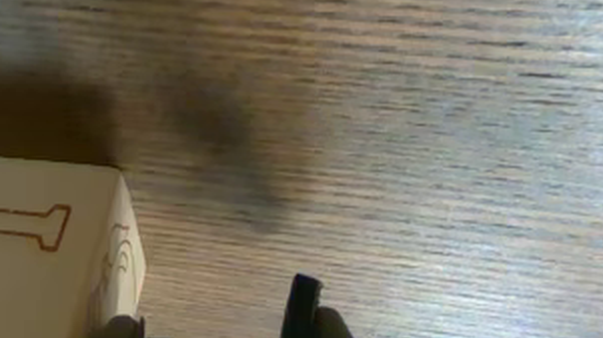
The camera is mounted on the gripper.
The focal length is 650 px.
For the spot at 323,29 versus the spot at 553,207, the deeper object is the spot at 553,207.
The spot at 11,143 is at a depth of 3.6 inches.
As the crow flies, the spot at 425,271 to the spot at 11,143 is 2.7 inches.
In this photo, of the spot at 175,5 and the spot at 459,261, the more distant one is the spot at 459,261.
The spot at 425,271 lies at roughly 4.3 inches from the camera.
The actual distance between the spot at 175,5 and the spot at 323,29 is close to 0.7 inches.
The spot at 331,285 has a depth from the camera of 4.6 inches.
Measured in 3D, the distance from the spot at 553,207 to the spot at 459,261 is 0.7 inches.
